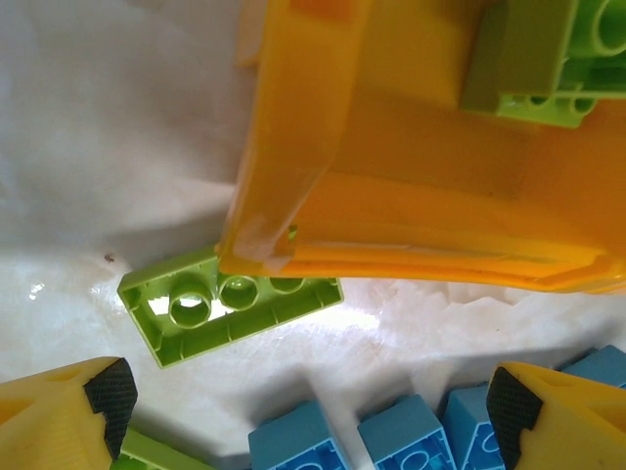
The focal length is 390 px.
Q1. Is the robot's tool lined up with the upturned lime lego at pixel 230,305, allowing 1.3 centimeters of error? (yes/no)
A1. No.

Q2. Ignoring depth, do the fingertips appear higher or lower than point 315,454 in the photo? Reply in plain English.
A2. The fingertips are higher in the photo.

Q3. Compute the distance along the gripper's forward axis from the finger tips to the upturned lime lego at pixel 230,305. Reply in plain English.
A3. 3.1 centimeters from the fingertips.

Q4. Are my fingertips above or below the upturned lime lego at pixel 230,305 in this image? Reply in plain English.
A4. In the image, the fingertips are below the upturned lime lego at pixel 230,305.

